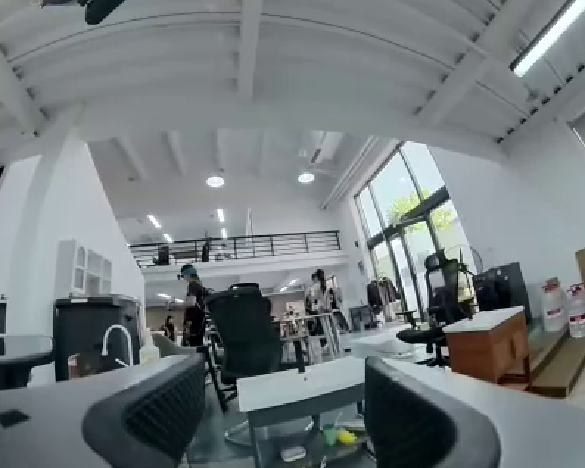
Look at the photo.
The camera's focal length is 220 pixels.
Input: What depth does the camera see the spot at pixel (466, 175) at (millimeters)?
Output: 3413 millimeters.
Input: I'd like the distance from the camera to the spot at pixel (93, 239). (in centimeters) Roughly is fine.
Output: 253 centimeters.
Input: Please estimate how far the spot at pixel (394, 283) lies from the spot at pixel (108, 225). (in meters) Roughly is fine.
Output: 6.69 meters.
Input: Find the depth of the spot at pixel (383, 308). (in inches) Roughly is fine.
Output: 227 inches.
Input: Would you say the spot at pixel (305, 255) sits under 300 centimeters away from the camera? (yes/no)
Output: No.
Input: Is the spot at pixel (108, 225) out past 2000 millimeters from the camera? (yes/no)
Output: Yes.
